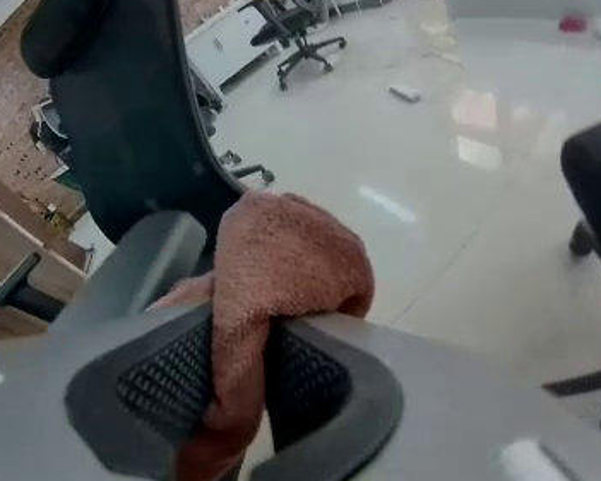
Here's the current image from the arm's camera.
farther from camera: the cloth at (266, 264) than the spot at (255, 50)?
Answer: No
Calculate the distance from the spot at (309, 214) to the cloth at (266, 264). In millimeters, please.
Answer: 26 mm
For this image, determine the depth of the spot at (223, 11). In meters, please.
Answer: 2.010 m
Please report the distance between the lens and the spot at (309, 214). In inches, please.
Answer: 4.1 in
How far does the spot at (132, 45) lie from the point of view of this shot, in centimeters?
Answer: 27.5 cm
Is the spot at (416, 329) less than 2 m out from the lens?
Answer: Yes
